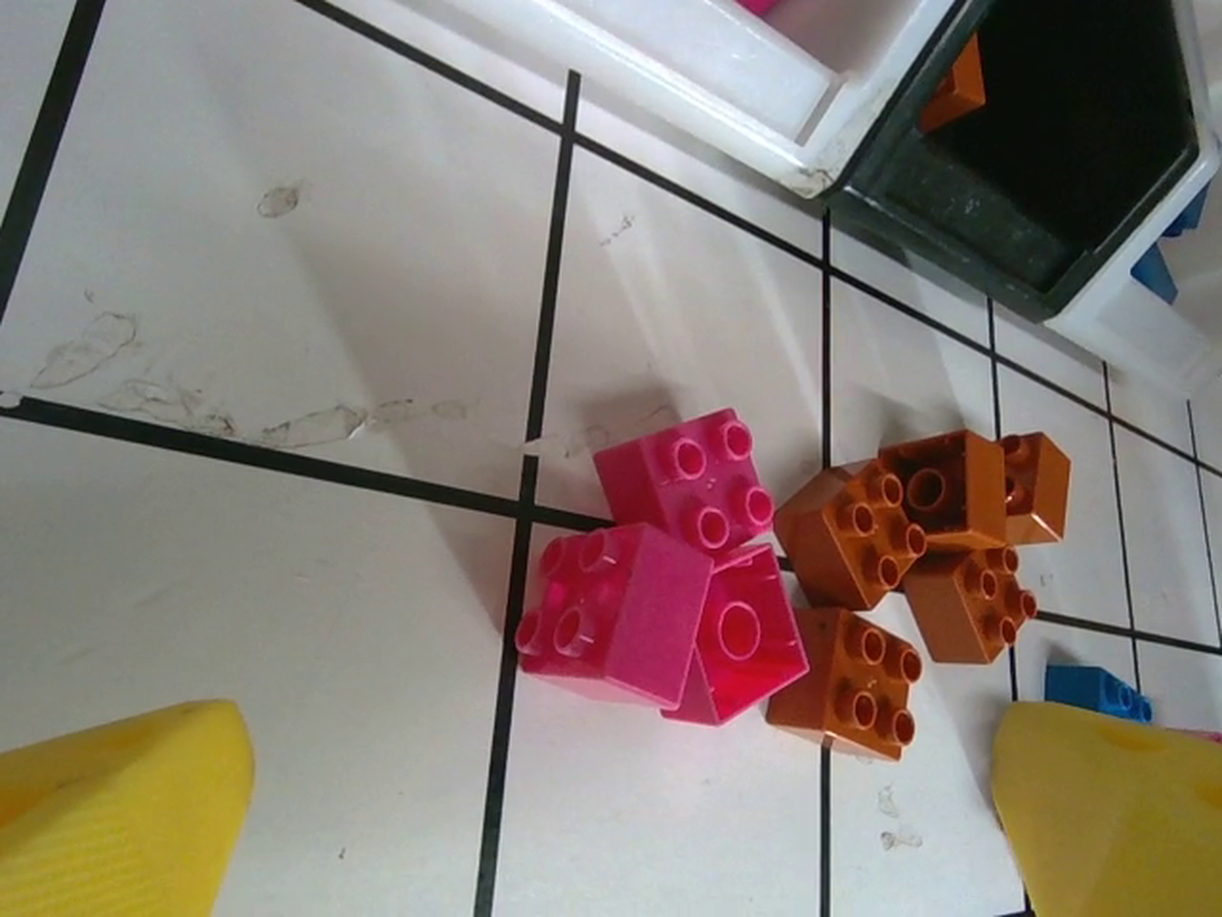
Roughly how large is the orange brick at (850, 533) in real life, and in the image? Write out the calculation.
Physical span ≈ 4.0 cm
Opposite edges: (821, 472), (882, 599)
Apparent span = √((882 - 821)² + (599 - 472)²) = 141 px
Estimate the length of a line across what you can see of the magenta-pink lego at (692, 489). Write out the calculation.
Physical span ≈ 3.6 cm
Opposite edges: (614, 516), (755, 469)
Apparent span = √((755 - 614)² + (516 - 469)²) = 149 px
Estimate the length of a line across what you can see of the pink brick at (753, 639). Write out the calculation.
Physical span ≈ 3.7 cm
Opposite edges: (724, 721), (778, 570)
Apparent span = √((778 - 724)² + (721 - 570)²) = 160 px
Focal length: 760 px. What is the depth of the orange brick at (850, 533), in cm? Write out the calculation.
Depth = focal length × physical span / apparent span = 760 × 4.0 / 141 = 21.6 cm
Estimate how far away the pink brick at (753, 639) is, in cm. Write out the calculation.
Depth = focal length × physical span / apparent span = 760 × 3.7 / 160 = 17.6 cm
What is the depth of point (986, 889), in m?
0.24
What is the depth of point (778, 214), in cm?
23.8
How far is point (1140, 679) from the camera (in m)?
0.32
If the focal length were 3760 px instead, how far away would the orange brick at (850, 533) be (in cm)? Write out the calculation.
Depth = focal length × physical span / apparent span = 3760 × 4.0 / 141 = 106.7 cm
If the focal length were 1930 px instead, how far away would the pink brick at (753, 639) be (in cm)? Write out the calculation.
Depth = focal length × physical span / apparent span = 1930 × 3.7 / 160 = 44.6 cm
